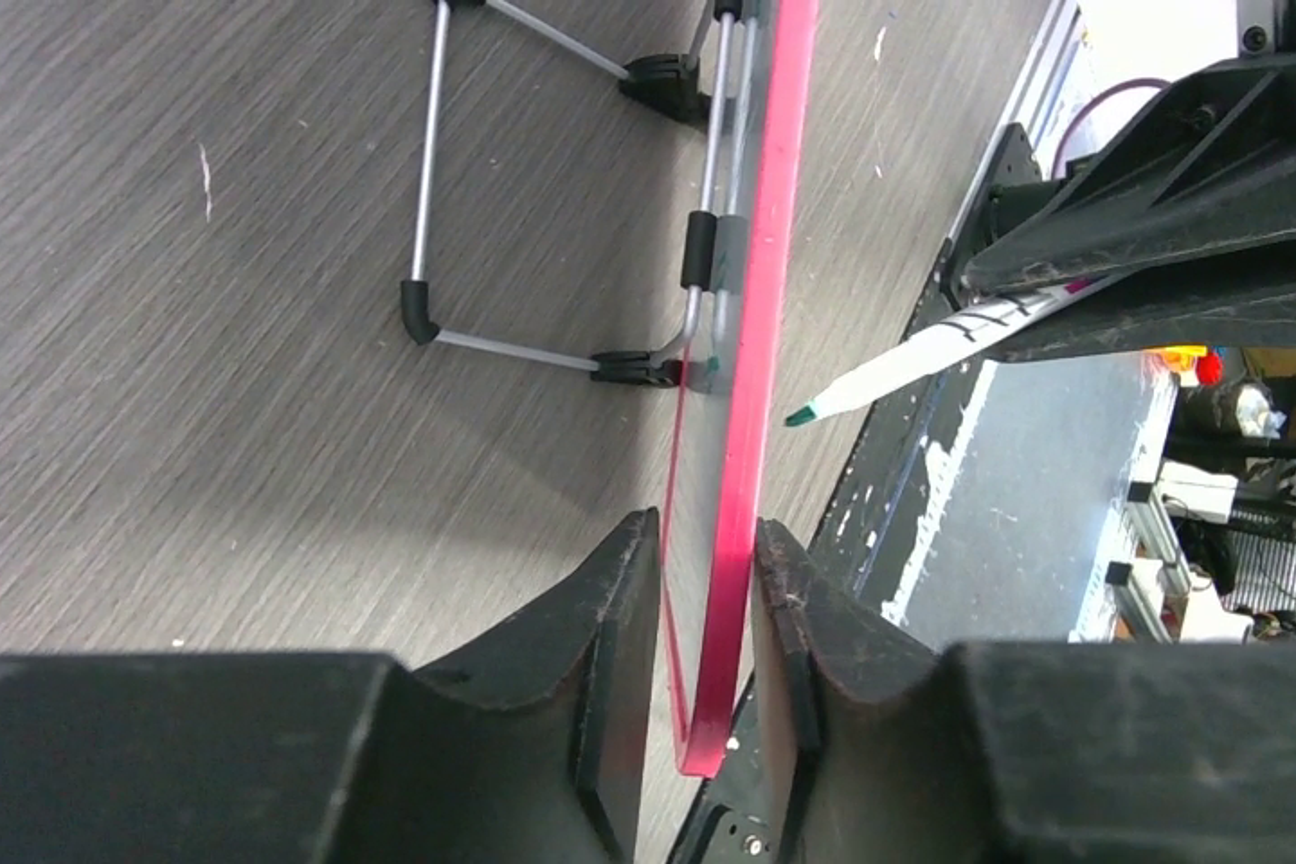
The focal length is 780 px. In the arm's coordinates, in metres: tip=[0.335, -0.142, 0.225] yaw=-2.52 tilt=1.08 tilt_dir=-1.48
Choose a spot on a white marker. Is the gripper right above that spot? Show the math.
White marker: pixel (992, 319)
Where the gripper would land: (333, 480)
Error right in the picture ≈ 0.069 m
Error up in the picture ≈ 0.044 m
Picture right, in the arm's axes = (cos(yaw), sin(yaw)) = (cos(-2.52), sin(-2.52)) = (-0.813, -0.582)
Picture up, in the arm's axes = (-sin(yaw), cos(yaw)) = (0.582, -0.813)
Move = error right × picture right + error up × picture up = 0.069 × (-0.813, -0.582) + 0.044 × (0.582, -0.813) = (-0.030, -0.076) m
New position = tip + move = (0.335, -0.142) + (-0.030, -0.076) = (0.305, -0.218) m
Distance to move = √((-0.030)² + (-0.076)²) = 0.082 m
Lined up (within 0.02 m)? 0.082 ≥ 0.02, so no
